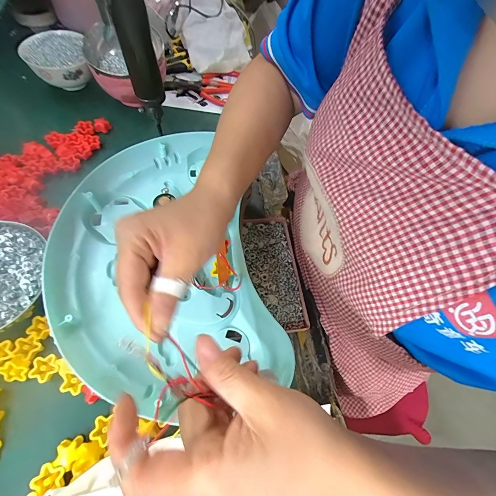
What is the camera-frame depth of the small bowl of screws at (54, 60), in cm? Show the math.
Opposite edges: (19, 56), (84, 56)
Physical span across the view ≈ 11.2 cm
Span in the image = 84 − 19 = 65 px
Focal length ≈ 270 px
Distance = focal length × physical span ÷ span in the image = 270 × 11.2 ÷ 65 = 46.5 cm
